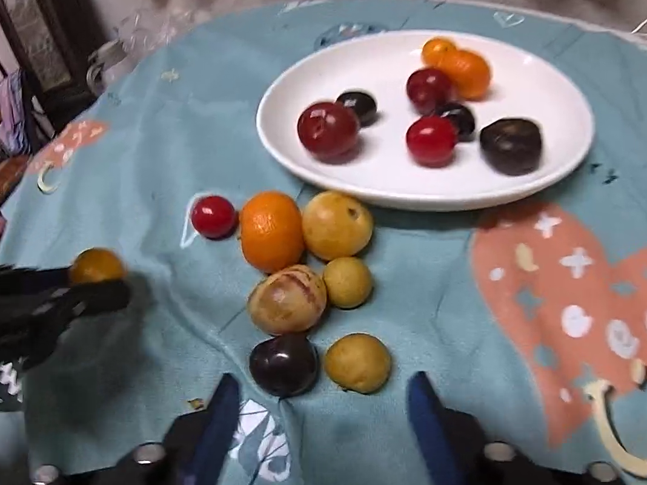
Prompt: Is the measured width of the dark-purple plum above 70 mm? (Y/N)
Response: N.

Prompt: Which way does the white plate near (542,73) need to move, left or right, to be horizontally centred in the photo?
Response: Left.

Prompt: in this photo, which way does the white plate near (542,73) have to slide to end up at the orange mandarin: right or left?
Response: Left.

Prompt: Which direction, right or left, gets the white plate near (542,73) over to the dark-purple plum?
Response: Left.

